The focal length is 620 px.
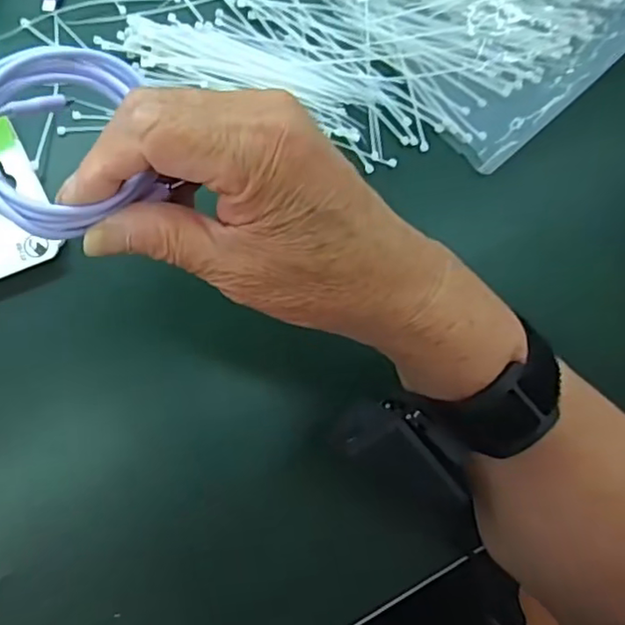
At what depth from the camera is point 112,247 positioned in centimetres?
22.7

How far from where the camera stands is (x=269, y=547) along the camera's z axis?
359 mm

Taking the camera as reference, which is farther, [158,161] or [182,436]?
[182,436]

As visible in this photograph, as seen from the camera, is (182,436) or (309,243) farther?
(182,436)

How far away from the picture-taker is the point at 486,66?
41.2 centimetres

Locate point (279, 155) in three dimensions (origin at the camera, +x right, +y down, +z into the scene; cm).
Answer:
(-1.4, -5.1, 20.6)

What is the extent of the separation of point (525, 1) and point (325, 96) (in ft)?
0.463

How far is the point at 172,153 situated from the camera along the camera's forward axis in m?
0.200

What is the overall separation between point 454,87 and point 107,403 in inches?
11.48

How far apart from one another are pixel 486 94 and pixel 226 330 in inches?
8.42

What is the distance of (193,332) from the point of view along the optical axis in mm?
383

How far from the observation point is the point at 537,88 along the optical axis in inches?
16.15

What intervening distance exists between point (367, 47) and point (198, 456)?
27.2 centimetres

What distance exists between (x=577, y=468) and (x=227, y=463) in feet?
0.619

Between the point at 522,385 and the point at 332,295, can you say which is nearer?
the point at 332,295

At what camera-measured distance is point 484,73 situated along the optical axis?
41.1 cm

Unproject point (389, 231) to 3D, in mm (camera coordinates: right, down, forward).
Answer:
(25, -29, 241)

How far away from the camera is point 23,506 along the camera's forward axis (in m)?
0.343

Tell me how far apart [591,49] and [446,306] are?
0.251 metres

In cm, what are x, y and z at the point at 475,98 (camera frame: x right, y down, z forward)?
(9.2, -12.9, 40.7)

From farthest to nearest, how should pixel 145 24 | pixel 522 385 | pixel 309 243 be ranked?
pixel 145 24
pixel 522 385
pixel 309 243

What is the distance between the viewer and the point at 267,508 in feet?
1.199

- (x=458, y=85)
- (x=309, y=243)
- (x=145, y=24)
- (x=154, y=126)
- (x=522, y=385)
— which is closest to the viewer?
(x=154, y=126)
